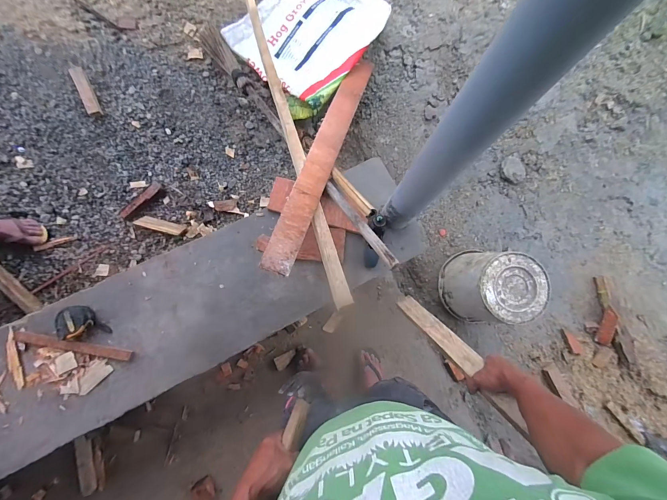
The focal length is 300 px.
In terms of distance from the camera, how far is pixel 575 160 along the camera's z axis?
4.878ft

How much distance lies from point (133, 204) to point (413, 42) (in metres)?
1.461

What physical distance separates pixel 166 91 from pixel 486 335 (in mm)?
1771

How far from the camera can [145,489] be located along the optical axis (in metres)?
1.132

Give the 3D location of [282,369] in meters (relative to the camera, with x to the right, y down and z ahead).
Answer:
(-0.207, 0.488, 1.213)

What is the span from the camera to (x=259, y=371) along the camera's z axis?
4.047 feet

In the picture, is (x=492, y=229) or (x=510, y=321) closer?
(x=510, y=321)

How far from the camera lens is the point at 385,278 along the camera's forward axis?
1.360 m

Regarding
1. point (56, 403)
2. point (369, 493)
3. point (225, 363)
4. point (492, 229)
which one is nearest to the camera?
point (369, 493)

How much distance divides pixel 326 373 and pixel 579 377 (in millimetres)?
1149

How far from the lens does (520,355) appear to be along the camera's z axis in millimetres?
1338

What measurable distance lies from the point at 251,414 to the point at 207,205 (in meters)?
0.880

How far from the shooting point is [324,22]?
4.359ft

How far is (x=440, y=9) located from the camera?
1.460 m

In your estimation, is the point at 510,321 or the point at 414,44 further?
the point at 414,44

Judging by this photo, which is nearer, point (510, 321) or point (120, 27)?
point (510, 321)

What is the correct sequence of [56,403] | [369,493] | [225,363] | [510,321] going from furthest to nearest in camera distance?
[225,363], [510,321], [56,403], [369,493]

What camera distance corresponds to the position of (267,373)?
1.227 m

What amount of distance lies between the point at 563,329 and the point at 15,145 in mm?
2465

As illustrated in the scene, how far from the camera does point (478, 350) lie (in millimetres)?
1332

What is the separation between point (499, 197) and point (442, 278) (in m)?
0.504

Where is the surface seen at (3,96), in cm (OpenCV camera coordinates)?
(-130.8, -61.0, 118.1)

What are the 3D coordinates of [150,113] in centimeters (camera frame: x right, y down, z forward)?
(-77.8, -58.3, 126.8)
